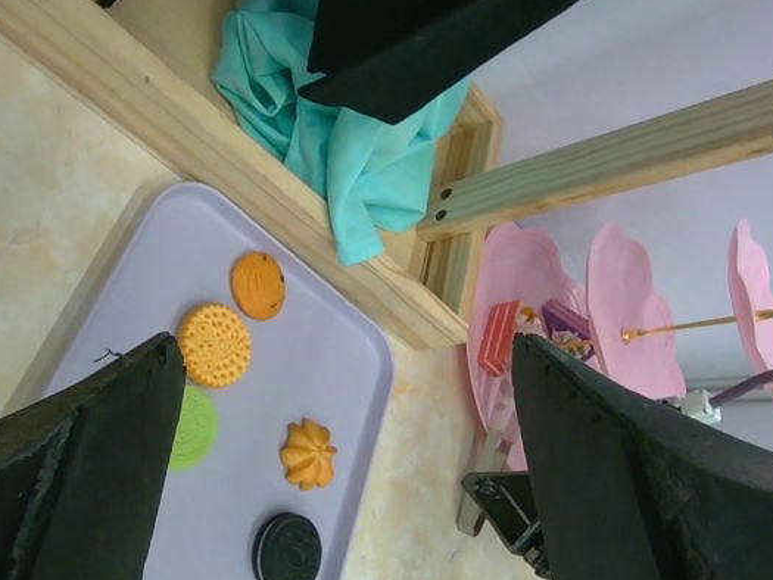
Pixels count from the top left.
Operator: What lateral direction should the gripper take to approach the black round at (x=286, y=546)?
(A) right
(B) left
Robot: B
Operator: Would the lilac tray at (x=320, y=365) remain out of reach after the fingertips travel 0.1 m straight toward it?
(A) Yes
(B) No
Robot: A
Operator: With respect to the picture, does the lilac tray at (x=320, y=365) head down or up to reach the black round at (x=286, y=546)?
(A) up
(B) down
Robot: B
